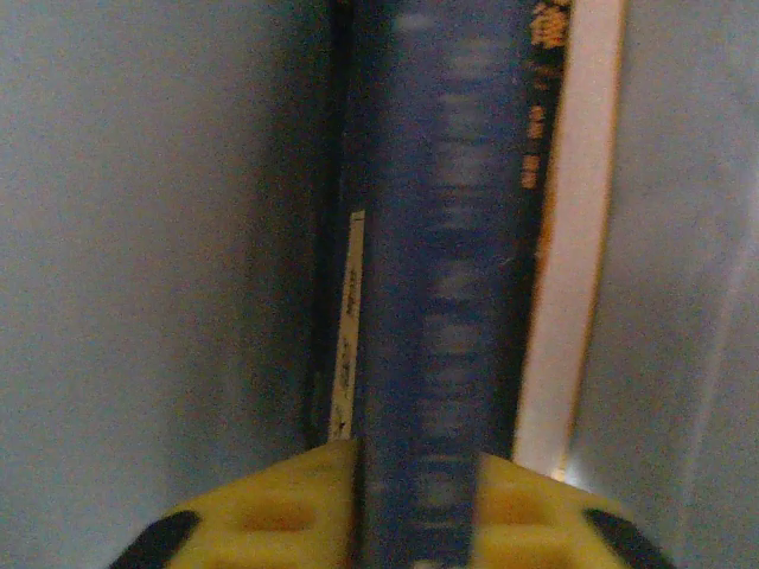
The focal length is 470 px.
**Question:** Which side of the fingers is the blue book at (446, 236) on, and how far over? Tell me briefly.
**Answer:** From here, 0.005 m to the right.

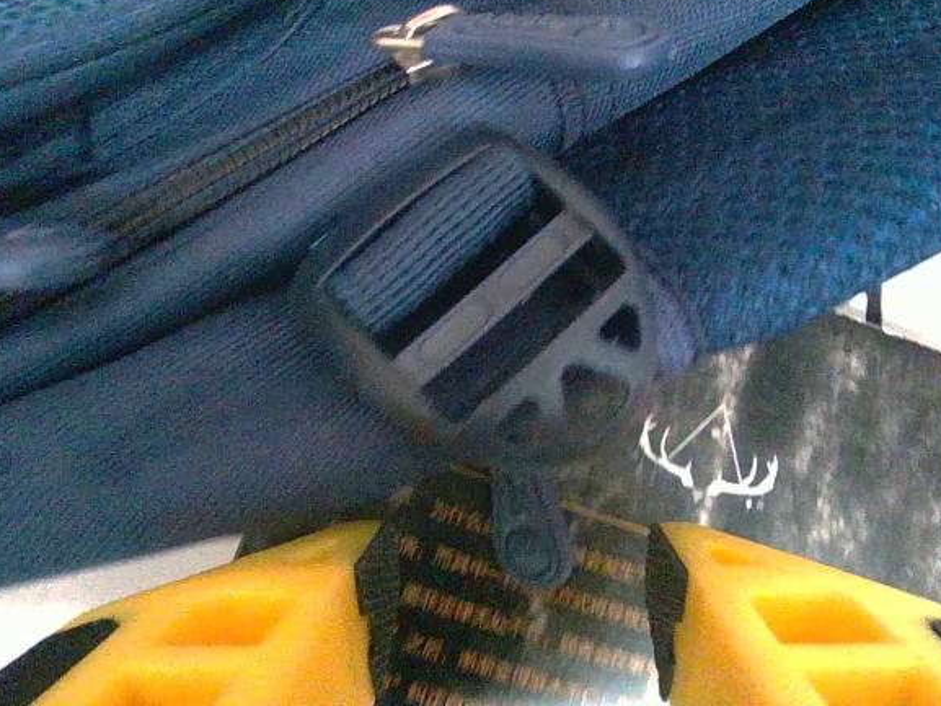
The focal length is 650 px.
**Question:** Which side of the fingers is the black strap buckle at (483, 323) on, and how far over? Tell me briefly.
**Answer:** From here, 0.005 m to the left.

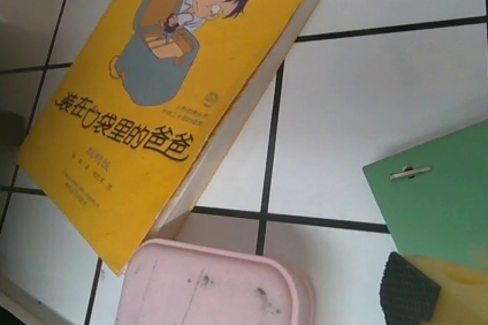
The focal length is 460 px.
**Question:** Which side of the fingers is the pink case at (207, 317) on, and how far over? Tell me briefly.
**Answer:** From here, 0.010 m to the right.

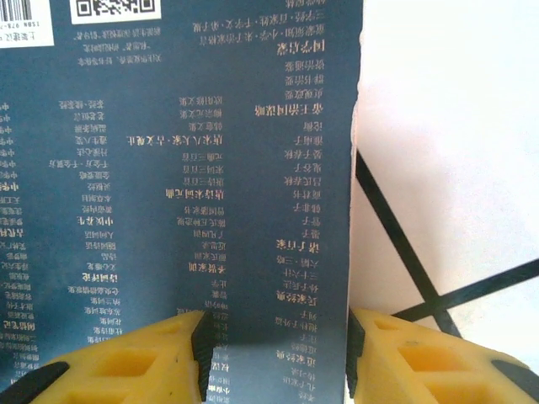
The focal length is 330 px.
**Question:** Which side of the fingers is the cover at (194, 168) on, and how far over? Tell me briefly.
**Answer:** From here, 0.021 m to the left.

